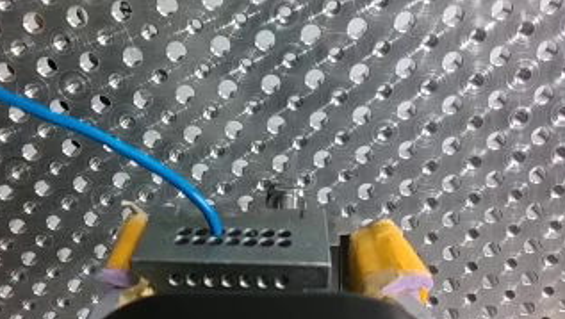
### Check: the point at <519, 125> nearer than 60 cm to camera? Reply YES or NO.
YES

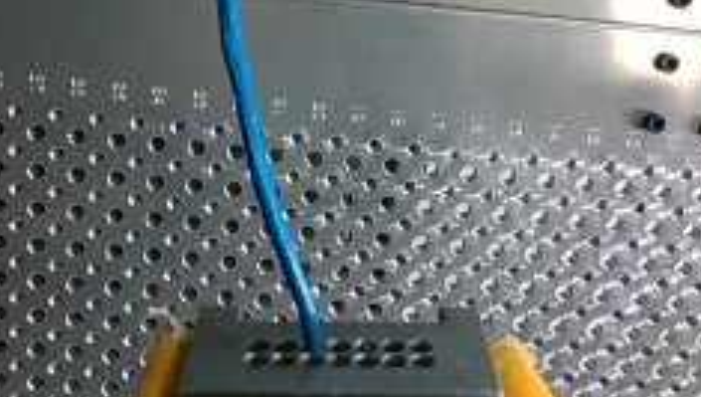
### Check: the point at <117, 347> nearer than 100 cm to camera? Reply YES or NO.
YES

